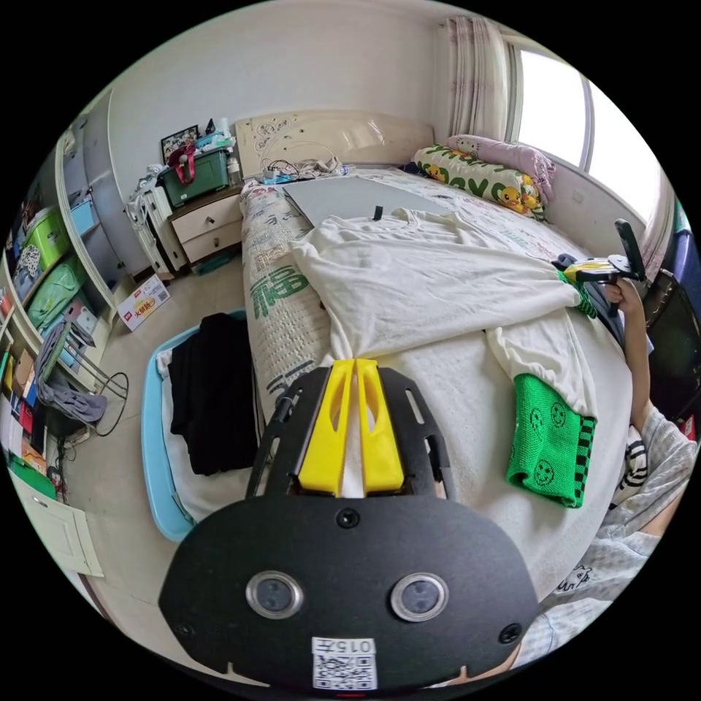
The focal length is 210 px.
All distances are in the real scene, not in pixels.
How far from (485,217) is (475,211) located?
0.09 metres

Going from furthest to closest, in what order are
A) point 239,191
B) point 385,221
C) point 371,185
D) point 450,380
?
point 239,191 → point 371,185 → point 385,221 → point 450,380

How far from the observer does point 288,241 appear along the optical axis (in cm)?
50.1

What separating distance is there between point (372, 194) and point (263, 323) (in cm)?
86.7

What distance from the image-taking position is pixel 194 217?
1154 millimetres

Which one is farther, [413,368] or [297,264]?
[297,264]

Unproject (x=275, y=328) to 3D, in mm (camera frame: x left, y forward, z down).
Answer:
(122, 304, -46)

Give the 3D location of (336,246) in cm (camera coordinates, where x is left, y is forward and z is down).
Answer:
(3.8, 41.0, -24.4)

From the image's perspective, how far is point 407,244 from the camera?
391 millimetres

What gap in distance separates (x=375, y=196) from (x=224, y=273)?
1.50m

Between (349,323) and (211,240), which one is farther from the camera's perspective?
(211,240)

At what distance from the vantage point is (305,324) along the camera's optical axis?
0.977 ft

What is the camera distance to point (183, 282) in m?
1.51

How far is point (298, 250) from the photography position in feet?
1.24

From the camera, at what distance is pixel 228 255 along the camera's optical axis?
1.60 meters

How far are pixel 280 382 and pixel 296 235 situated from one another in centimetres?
48.0

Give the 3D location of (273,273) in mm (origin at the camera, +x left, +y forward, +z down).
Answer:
(174, 402, -183)

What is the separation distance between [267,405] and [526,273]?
0.55 meters

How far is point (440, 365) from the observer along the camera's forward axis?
22.9 cm

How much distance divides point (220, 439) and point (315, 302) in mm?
423

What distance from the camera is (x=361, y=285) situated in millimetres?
309

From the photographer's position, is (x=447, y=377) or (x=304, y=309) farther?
(x=304, y=309)

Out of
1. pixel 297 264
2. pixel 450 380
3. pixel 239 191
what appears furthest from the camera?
pixel 239 191
